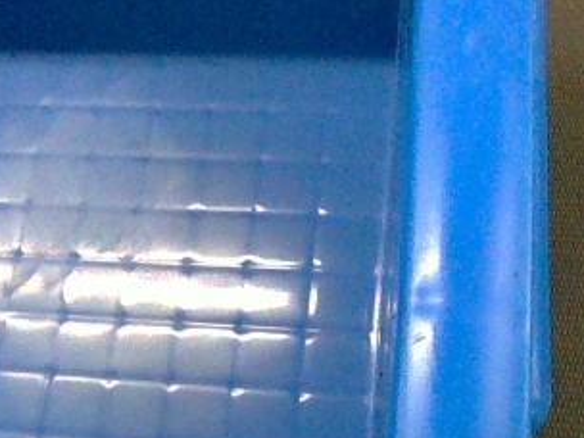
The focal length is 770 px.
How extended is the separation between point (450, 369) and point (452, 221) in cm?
1.7

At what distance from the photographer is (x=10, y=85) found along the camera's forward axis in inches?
11.89

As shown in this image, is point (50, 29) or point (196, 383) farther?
point (50, 29)

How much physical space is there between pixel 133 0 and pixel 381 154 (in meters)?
0.118

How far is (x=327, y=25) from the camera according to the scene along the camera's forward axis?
0.969ft

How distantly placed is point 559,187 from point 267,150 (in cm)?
10.5

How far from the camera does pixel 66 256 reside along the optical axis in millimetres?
269

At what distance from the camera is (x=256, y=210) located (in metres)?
0.268

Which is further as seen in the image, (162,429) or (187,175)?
(187,175)

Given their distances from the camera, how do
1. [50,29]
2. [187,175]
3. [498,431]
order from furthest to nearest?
1. [50,29]
2. [187,175]
3. [498,431]

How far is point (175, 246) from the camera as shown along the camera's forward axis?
26.6 centimetres

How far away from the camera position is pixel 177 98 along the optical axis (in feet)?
0.954

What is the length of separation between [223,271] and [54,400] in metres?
0.070

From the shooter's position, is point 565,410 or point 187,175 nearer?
point 565,410

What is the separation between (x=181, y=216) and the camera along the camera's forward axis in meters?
0.270

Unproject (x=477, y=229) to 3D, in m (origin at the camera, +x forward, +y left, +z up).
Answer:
(0.087, -0.021, -0.001)

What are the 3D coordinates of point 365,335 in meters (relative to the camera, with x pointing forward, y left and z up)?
(0.244, -0.024, -0.037)

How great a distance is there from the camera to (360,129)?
10.87 inches

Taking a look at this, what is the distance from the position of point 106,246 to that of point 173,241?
2.4 cm

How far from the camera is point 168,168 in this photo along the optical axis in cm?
27.9

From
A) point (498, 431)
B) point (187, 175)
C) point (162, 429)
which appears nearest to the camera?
point (498, 431)

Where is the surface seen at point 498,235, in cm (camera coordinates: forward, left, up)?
(8.7, -2.3, -0.2)

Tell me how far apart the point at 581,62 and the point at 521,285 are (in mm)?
243
